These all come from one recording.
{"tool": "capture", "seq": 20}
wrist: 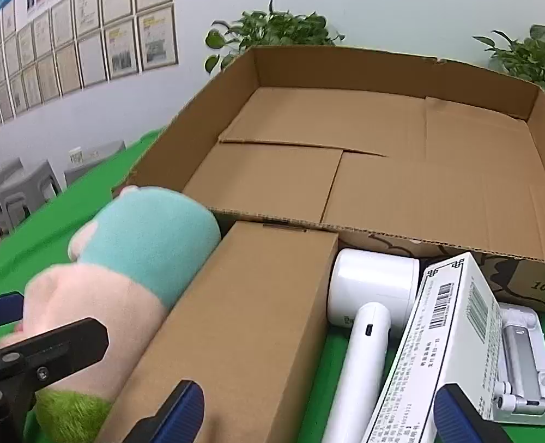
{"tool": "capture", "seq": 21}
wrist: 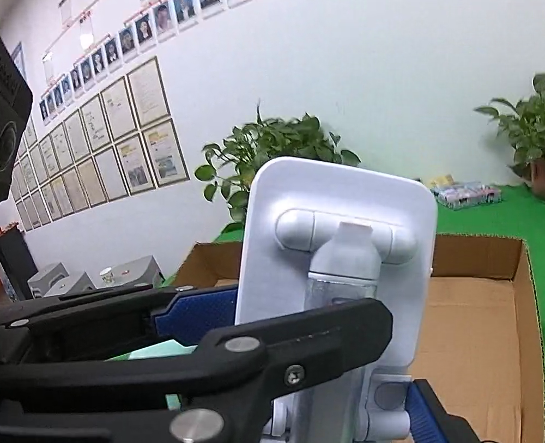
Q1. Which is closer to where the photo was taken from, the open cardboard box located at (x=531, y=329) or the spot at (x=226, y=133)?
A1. the open cardboard box located at (x=531, y=329)

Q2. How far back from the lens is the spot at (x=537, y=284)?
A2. 17.6 in

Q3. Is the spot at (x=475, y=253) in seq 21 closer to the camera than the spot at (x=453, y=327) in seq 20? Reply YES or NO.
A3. NO

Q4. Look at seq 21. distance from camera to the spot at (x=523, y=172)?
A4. 35.6 in

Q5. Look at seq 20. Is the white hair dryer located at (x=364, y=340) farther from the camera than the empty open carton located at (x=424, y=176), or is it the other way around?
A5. the empty open carton

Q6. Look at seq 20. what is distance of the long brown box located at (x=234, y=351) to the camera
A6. 6.1 in

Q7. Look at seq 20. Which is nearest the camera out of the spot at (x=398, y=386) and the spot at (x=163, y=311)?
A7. the spot at (x=398, y=386)

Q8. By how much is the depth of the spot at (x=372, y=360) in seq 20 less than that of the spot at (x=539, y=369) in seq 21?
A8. 1.0 in

